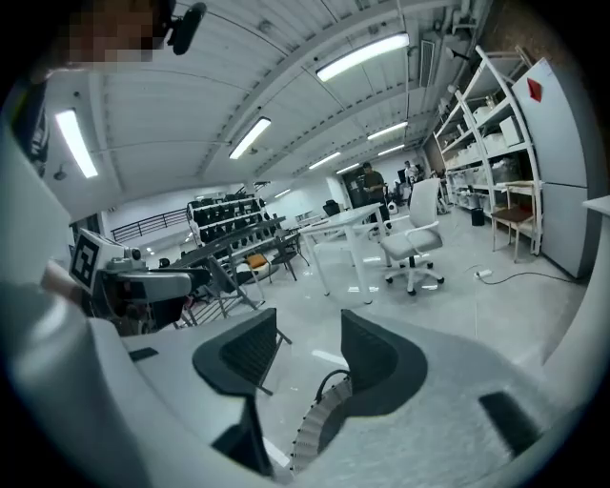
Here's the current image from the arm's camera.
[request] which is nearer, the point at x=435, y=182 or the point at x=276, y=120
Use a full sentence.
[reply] Comparing how far the point at x=435, y=182 and the point at x=276, y=120 are from the camera, the nearer is the point at x=435, y=182.
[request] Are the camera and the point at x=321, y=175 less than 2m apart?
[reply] no
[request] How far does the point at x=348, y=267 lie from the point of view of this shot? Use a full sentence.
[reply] The distance from the camera to the point at x=348, y=267 is 2.07m.
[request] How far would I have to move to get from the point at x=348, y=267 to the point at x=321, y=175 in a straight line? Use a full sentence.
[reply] The segment joining the point at x=348, y=267 and the point at x=321, y=175 has a length of 3.92m.
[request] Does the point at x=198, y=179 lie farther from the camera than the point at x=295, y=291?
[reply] yes
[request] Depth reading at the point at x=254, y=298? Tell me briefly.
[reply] The point at x=254, y=298 is at a depth of 2.04m.
